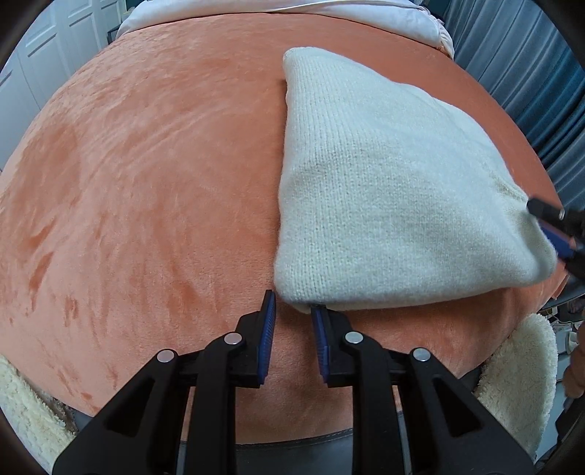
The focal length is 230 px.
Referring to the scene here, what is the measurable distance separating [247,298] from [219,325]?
2.5 centimetres

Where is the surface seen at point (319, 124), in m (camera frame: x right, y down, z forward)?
(0.018, -0.074, 0.131)

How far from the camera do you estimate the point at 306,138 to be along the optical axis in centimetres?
13.2

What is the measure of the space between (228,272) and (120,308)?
3.37 inches

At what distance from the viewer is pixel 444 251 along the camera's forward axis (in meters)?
0.105

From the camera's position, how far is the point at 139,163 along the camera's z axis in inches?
6.54

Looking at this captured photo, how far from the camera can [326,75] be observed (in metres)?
0.154

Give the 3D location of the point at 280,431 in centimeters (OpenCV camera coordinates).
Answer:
(-0.7, 12.2, 10.4)

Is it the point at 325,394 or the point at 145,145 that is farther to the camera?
the point at 145,145

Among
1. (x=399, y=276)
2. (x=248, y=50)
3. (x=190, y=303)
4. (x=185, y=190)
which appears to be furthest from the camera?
(x=248, y=50)

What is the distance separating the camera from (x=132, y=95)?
8.44 inches

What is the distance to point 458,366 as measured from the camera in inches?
5.23

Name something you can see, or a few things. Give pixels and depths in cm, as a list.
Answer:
- folded cream knit [394, 189]: 10.8 cm
- orange bed [147, 182]: 15.9 cm

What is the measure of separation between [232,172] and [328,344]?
0.146m

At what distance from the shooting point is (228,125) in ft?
0.641

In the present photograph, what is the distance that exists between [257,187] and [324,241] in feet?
0.275

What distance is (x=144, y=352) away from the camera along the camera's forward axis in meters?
0.110

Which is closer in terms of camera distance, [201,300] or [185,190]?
[201,300]
